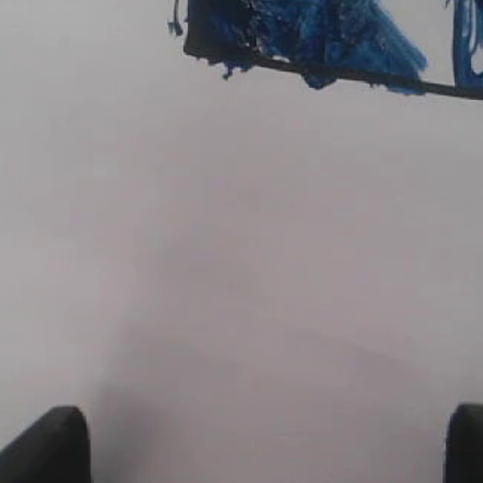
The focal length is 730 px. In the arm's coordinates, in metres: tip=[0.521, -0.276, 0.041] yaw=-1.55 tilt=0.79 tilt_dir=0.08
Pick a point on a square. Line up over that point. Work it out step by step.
Square: at (373, 15)
Spot straight below the gripper: (270, 469)
Offset right in the picture ≈ 0.023 m
Offset up in the picture ≈ 0.097 m
Picture right, in the arm's axes = (cos(yaw), sin(yaw)) = (cos(-1.55), sin(-1.55)) = (0.021, -1.000)
Picture up, in the arm's axes = (-sin(yaw), cos(yaw)) = (1.000, 0.021)
Move = offset right * picture right + offset up * picture up = 0.023 * (0.021, -1.000) + 0.097 * (1.000, 0.021) = (0.097, -0.021) m
Goal = tip + move = (0.521, -0.276) + (0.097, -0.021) = (0.618, -0.297) m
Distance to move = sqrt(0.097^2 + (-0.021)^2) = 0.099 m
Lined up before the move (within 0.02 m)? 0.099 >= 0.02, so no
